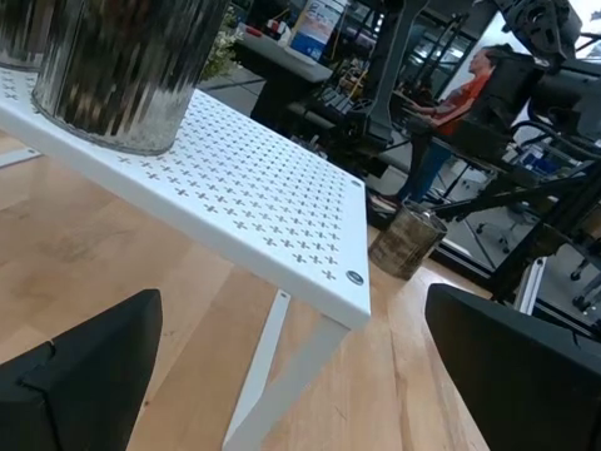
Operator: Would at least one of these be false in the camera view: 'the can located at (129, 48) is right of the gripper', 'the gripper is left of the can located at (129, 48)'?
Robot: yes
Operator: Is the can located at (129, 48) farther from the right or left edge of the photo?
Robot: right
